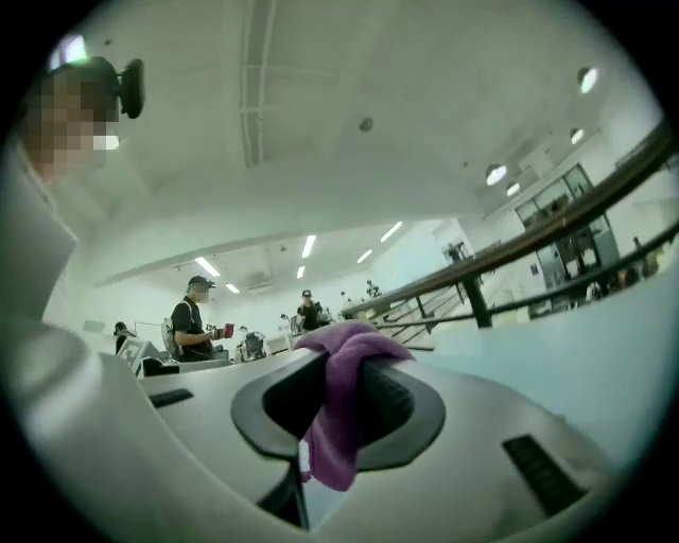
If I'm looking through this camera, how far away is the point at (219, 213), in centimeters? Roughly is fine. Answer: around 183 cm
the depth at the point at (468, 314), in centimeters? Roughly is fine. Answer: around 61 cm
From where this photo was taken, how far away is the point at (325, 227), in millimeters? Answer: around 2280 mm
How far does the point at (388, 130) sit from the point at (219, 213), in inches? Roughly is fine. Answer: around 120 in
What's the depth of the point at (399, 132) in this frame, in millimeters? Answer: around 2268 mm
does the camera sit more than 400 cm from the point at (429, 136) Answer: no
